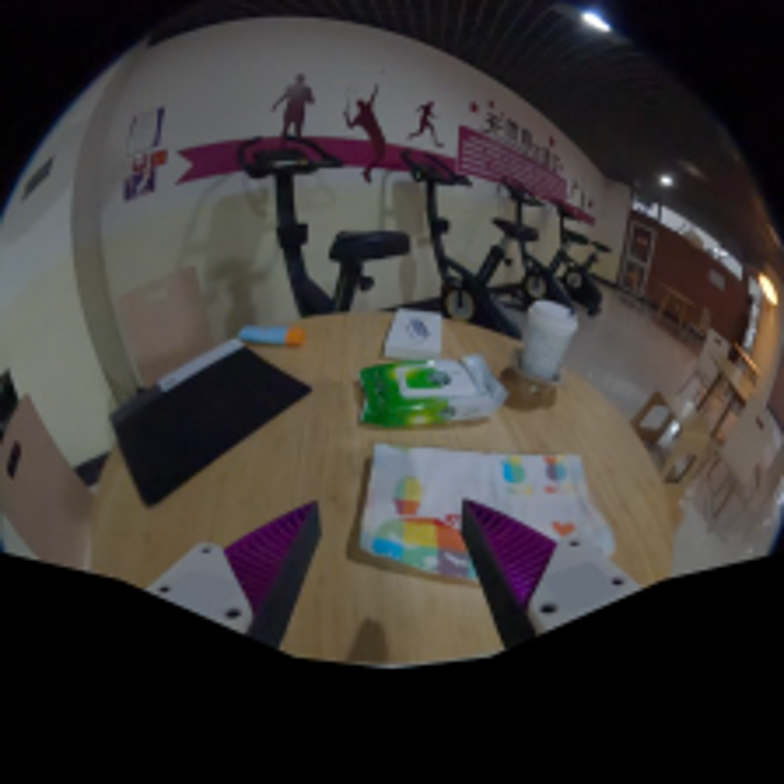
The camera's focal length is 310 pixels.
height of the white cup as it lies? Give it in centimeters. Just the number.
15.3

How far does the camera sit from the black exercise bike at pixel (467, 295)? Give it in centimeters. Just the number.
200.5

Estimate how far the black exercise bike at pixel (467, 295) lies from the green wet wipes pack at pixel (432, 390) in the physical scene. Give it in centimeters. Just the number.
175.9

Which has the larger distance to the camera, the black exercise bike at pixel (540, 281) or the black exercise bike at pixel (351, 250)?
black exercise bike at pixel (540, 281)

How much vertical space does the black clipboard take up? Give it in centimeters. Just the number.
1.8

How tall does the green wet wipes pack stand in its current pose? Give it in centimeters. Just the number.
4.3

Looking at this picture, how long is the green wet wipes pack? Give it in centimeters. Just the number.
20.2

